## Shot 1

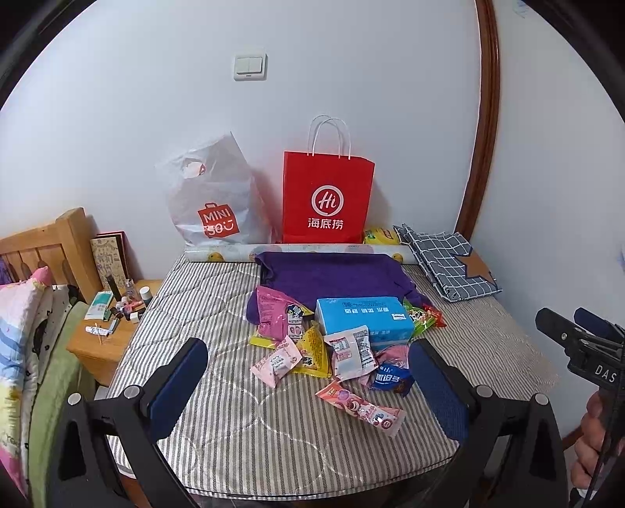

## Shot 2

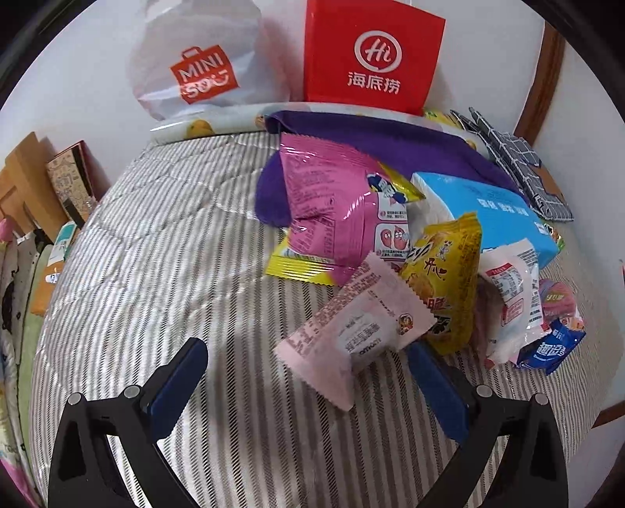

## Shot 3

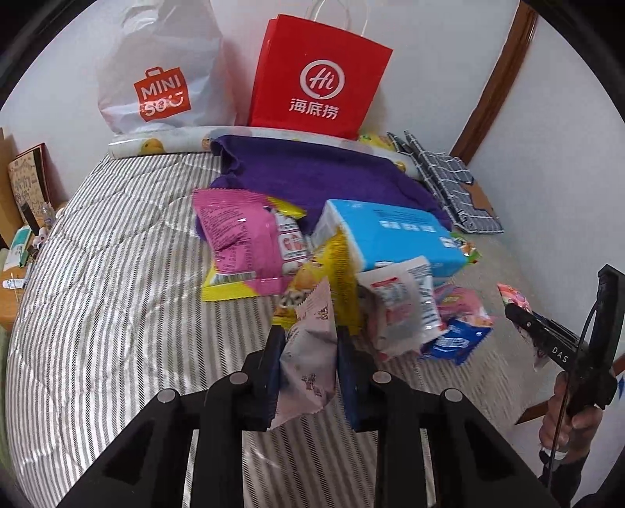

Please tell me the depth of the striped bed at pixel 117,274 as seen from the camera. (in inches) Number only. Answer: 6.7
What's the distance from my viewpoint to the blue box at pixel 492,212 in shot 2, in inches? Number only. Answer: 5.4
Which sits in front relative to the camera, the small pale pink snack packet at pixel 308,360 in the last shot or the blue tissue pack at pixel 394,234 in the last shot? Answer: small pale pink snack packet
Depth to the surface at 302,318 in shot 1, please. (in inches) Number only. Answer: 15.1
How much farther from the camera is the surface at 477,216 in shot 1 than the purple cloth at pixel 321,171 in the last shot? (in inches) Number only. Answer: 13.9
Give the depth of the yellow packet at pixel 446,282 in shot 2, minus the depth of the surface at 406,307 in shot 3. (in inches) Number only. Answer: -2.6
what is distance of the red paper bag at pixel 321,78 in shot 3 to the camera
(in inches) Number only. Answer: 13.2
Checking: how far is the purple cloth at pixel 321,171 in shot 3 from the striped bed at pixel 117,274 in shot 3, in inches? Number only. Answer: 13.0
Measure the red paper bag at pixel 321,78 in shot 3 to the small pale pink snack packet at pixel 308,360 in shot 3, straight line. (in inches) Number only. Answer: 18.1
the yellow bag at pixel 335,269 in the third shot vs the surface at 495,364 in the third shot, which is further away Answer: surface at 495,364 in the third shot
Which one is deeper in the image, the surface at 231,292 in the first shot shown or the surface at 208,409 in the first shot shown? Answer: surface at 231,292 in the first shot shown
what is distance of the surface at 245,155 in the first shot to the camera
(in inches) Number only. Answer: 23.8
